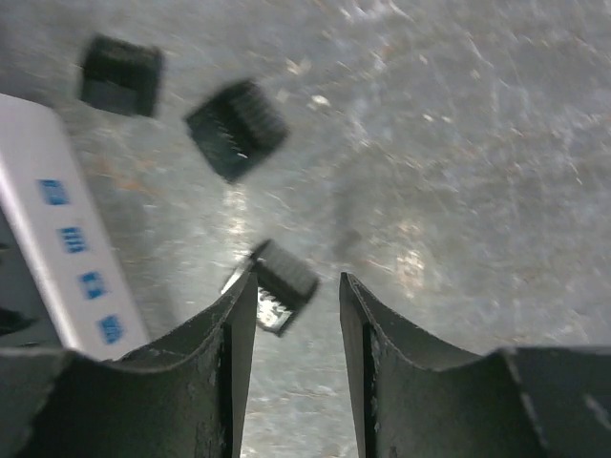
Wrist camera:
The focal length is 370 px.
What's the camera depth reading for the spot at pixel (x=548, y=129)? Answer in a sentence. -> The z-distance from the camera to the spot at pixel (x=548, y=129) is 8.3 in.
What depth would a depth sensor at the camera report for the spot at pixel (x=201, y=117)? Answer in a sentence. -> Seen from the camera, the spot at pixel (x=201, y=117) lies at a depth of 8.8 in.
does the spot at pixel (x=410, y=211) exceed 5 in in distance from the camera -> Yes.
Distance of the spot at pixel (x=467, y=142) from camera < 20 in? -> Yes.
farther from camera: the spot at pixel (x=27, y=257) or the spot at pixel (x=297, y=402)? Answer in a sentence. -> Seen from the camera, of the spot at pixel (x=27, y=257) and the spot at pixel (x=297, y=402) the further one is the spot at pixel (x=297, y=402).
